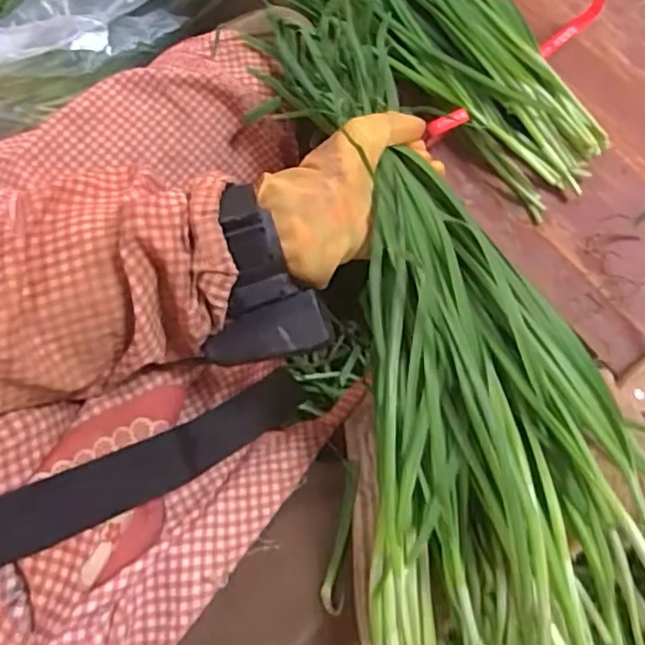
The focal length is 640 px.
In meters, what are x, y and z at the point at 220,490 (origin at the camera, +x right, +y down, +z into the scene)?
(-0.059, 0.092, 0.413)

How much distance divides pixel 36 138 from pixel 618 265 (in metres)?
0.45

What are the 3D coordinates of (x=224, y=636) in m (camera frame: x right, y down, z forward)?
(-0.050, 0.158, 0.387)

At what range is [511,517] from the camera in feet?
1.09

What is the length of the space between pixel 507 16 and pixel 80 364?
1.375 ft

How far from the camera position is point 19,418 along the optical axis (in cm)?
35.6

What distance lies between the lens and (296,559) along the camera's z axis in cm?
39.5

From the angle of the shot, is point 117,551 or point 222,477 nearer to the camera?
point 117,551

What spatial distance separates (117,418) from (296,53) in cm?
28.7

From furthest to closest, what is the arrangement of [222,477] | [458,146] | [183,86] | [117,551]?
1. [458,146]
2. [183,86]
3. [222,477]
4. [117,551]

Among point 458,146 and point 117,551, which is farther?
point 458,146

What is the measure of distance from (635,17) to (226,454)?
1.687 feet

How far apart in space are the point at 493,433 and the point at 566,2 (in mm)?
426

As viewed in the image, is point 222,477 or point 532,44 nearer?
point 222,477

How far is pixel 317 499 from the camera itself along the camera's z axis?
0.41m

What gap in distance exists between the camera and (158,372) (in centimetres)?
40.6

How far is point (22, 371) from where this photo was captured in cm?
32.3

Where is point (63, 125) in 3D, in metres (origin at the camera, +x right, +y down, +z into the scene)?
(-0.188, -0.146, 0.452)

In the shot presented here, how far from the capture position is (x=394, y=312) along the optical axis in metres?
0.36

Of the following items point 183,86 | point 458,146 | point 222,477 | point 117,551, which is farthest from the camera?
point 458,146

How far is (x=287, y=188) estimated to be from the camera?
352 millimetres

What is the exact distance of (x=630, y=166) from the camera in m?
0.51

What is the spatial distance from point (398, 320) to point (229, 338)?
0.10 meters
